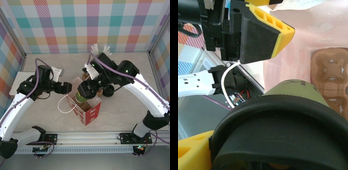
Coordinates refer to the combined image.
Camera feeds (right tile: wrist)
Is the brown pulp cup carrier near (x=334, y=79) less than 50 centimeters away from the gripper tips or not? yes
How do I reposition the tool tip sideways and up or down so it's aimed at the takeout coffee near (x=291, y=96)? right 0.4 centimeters; up 3.7 centimeters
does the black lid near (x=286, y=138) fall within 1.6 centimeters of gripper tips no
